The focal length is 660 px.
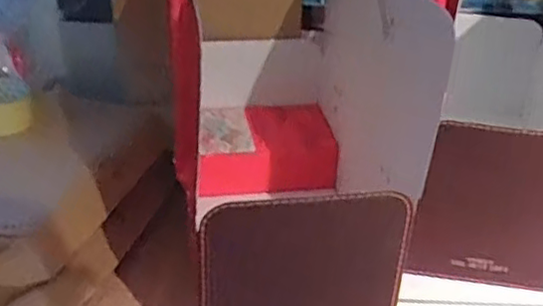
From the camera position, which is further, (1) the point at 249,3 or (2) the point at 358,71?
(1) the point at 249,3

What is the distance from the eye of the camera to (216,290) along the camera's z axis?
2.254 feet

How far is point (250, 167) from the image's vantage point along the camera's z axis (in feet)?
2.64

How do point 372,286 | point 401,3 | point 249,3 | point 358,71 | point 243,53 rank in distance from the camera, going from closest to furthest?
point 401,3
point 372,286
point 358,71
point 249,3
point 243,53

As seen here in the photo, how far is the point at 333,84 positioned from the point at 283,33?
92 millimetres

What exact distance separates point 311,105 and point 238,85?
11.3 cm

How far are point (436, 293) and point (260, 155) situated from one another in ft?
0.93

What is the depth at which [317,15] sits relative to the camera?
1.01 meters

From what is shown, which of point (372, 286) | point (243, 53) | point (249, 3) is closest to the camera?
point (372, 286)

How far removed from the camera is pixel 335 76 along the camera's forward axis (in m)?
0.80

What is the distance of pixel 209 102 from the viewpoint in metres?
0.95

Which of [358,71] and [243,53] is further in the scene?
[243,53]

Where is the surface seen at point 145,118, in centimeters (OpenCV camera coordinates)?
(-15.3, -4.2, 80.6)

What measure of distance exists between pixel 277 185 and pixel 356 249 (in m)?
0.21

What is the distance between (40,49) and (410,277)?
1.953 ft

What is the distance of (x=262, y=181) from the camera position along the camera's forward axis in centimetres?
81.9

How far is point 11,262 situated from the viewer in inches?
25.07

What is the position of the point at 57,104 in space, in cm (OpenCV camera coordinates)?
(-27.6, -6.2, 85.2)

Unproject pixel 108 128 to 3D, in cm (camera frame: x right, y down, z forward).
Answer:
(-19.8, -3.0, 80.6)

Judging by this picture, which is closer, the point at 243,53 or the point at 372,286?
the point at 372,286

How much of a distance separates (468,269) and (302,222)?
0.28 m

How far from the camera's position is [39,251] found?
653mm

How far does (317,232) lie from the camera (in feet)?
2.08
